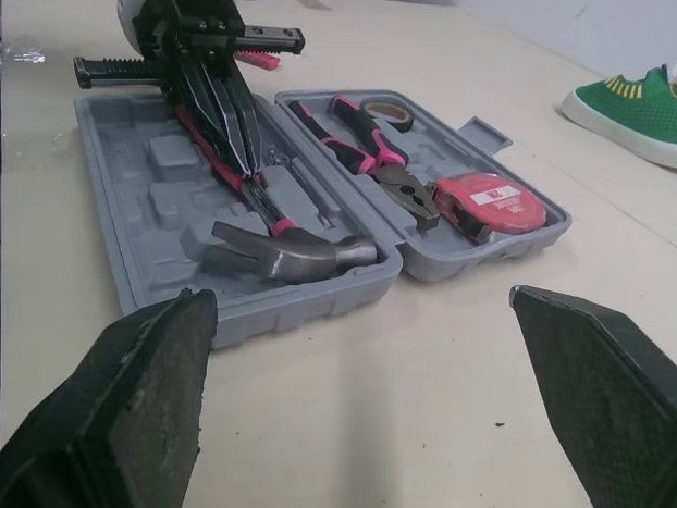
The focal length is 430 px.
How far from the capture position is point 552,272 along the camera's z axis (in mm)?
248

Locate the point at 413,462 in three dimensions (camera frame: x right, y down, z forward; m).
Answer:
(0.026, 0.072, 0.149)

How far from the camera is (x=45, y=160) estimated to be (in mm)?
240

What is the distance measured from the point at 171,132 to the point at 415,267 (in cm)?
17.4

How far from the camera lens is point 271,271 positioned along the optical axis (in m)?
0.173

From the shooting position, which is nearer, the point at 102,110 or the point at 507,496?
the point at 507,496

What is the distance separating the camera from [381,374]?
174 millimetres

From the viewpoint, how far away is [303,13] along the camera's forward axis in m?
0.615

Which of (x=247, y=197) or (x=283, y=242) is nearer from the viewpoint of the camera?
(x=283, y=242)

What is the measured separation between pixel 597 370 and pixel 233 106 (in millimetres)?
211

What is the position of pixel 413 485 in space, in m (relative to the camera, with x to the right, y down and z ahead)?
(0.025, 0.077, 0.143)

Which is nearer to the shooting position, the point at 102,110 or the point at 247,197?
the point at 247,197

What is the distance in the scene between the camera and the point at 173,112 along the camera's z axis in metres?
0.274

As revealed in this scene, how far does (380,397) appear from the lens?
0.545 ft

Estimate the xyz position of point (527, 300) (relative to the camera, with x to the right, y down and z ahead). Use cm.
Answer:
(4.2, 1.0, 9.5)

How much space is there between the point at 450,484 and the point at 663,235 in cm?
27.6

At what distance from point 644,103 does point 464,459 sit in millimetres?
442

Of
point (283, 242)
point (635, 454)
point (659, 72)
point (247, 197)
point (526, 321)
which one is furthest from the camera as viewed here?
point (659, 72)

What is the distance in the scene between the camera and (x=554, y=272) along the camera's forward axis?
0.817ft

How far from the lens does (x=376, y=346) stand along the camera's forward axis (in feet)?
0.604

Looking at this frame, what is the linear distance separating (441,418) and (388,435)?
24mm

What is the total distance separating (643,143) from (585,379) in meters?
0.463

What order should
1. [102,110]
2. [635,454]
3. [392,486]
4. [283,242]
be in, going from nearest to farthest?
[635,454]
[392,486]
[283,242]
[102,110]
